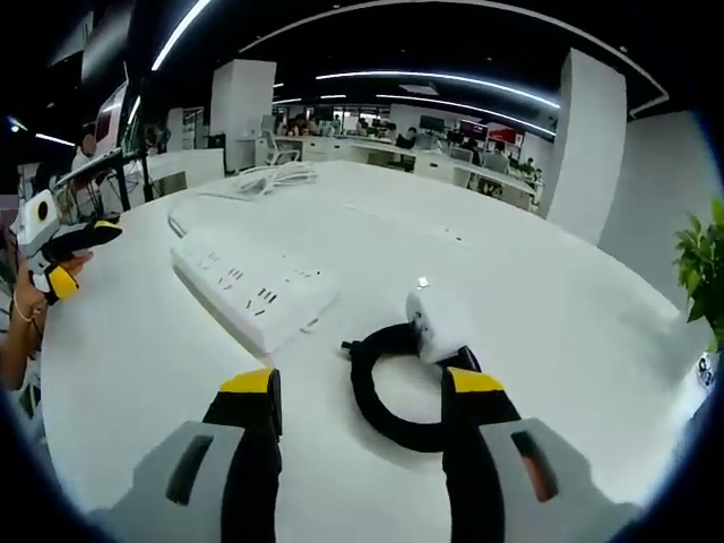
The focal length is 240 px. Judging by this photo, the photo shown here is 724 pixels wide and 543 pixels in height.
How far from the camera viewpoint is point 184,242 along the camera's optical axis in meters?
0.234

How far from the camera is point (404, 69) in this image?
3356mm

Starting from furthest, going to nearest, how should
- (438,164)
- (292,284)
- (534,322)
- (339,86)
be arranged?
(339,86)
(438,164)
(534,322)
(292,284)

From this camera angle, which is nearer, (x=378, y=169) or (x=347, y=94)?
(x=378, y=169)

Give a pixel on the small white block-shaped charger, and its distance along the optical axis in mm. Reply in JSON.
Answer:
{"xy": [436, 320], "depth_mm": 145}

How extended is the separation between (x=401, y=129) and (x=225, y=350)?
5.472 metres

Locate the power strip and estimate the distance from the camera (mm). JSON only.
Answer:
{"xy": [255, 289], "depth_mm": 177}

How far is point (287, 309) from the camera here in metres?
0.168

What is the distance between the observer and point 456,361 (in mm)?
152

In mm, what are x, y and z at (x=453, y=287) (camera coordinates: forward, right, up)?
(262, 106, -22)

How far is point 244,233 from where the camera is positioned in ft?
1.066

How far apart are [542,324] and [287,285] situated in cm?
27.8

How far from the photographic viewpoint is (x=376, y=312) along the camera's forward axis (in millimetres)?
216

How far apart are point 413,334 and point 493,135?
5344 mm

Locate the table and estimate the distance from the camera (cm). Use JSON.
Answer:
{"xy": [543, 283], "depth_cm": 29.4}

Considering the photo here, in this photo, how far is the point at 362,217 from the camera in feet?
1.364

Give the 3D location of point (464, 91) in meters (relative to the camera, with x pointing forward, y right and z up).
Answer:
(3.585, 2.143, 3.701)

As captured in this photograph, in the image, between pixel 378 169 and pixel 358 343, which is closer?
pixel 358 343

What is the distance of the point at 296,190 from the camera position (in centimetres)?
53.4

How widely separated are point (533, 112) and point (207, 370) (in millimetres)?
5662
